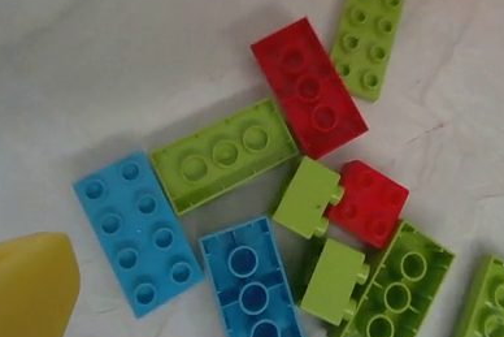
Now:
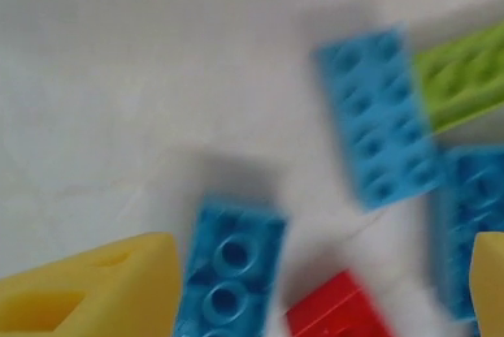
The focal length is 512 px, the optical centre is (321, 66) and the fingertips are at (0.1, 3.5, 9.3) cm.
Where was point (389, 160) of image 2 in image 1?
[149, 265]
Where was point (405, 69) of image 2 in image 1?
[152, 179]
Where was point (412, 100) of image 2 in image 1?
[161, 206]
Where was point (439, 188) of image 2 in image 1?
[203, 274]
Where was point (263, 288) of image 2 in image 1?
out of view
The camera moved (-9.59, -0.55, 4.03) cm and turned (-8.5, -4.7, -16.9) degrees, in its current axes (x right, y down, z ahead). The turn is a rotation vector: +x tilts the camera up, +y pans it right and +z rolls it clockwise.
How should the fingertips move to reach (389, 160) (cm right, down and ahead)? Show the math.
Same point in image 1: (149, 265)
Lens distortion: small
Corrected for the turn = (149, 265) rotated by (8.5, 4.7, 16.9) degrees = (163, 131)
Disparity in x = 163 − 389 = -226 px
Pixels from centre = 163 − 321 = -158 px
Depth = (focal length × move right − pixels from centre × move ahead) / disparity = (512 × (-9.59) − (-158) × 4.03) / (-226) = (-4910.08 − (-636.74)) / (-226) = -4273.34 / (-226) = 18.9 cm
Right of the camera = (x − centre x) × depth / focal length = (389 − 321) × 18.9 / 512 = 2.5 cm
Down from the camera = (y − centre y) × depth / focal length = (160 − 66) × 18.9 / 512 = 3.5 cm
Offset = (right, down, depth) − fingertips = (2.5, 3.5, 18.9) − (0.1, 3.5, 9.3) = (2.4, 0.0, 9.6) cm
Between the fingers? no
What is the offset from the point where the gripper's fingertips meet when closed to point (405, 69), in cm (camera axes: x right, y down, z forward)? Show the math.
Same point in image 1: (152, 179)
Lens distortion: small
Corrected for the turn = (152, 179) rotated by (8.5, 4.7, 16.9) degrees = (186, 55)
Disparity in x = 186 − 405 = -219 px
Pixels from centre = 186 − 321 = -135 px
Depth = (focal length × move right − pixels from centre × move ahead) / disparity = (512 × (-9.59) − (-135) × 4.03) / (-219) = (-4910.08 − (-544.05)) / (-219) = -4366.03 / (-219) = 19.9 cm
Right of the camera = (x − centre x) × depth / focal length = (405 − 321) × 19.9 / 512 = 3.3 cm
Down from the camera = (y − centre y) × depth / focal length = (69 − 66) × 19.9 / 512 = 0.1 cm
Offset = (right, down, depth) − fingertips = (3.3, 0.1, 19.9) − (0.1, 3.5, 9.3) = (3.2, -3.4, 10.6) cm
Between the fingers? no
